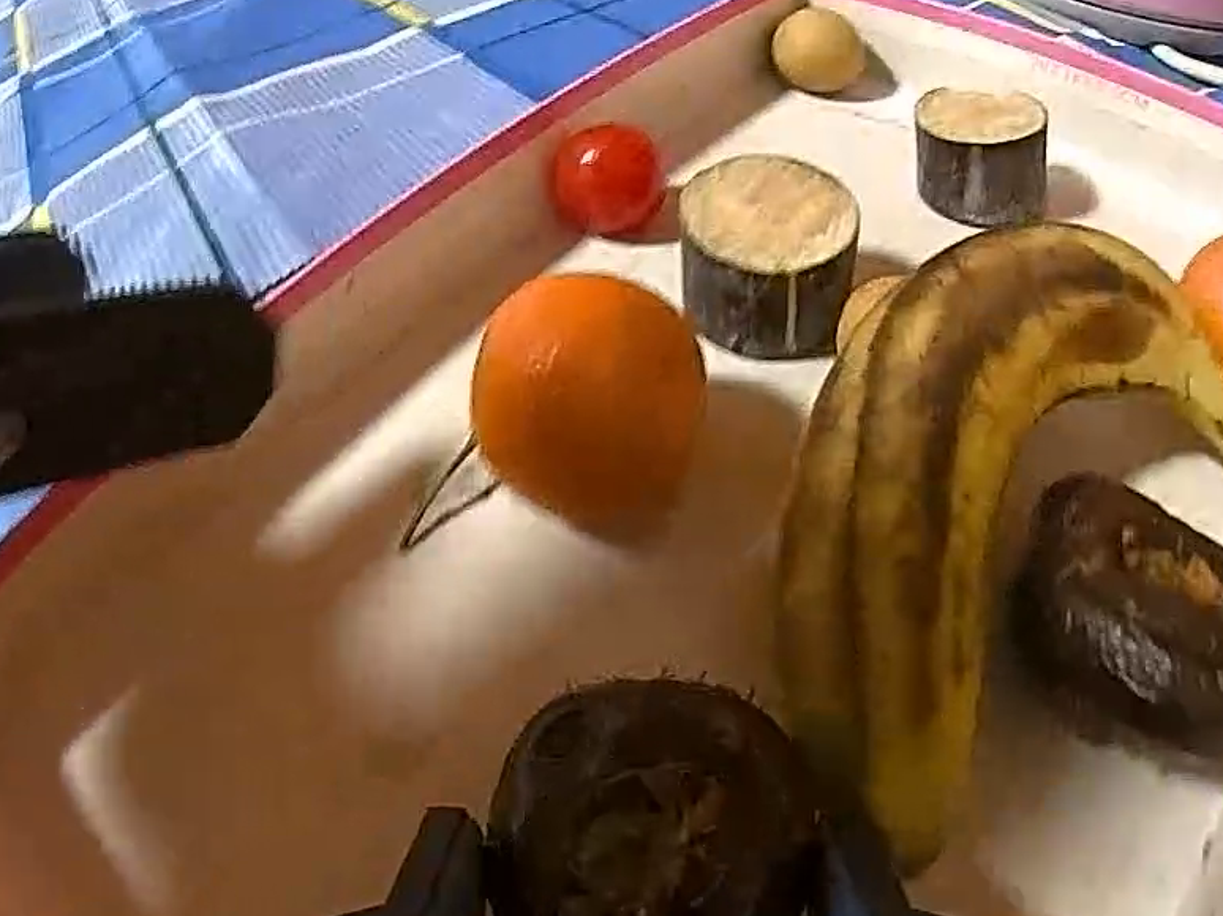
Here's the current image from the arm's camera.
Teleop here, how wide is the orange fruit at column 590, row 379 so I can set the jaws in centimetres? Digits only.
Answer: 3.7
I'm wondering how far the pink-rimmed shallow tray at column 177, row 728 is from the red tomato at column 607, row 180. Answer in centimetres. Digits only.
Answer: 14.4
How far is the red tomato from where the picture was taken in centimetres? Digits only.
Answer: 20.4
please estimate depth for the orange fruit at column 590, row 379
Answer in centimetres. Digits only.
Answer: 14.3
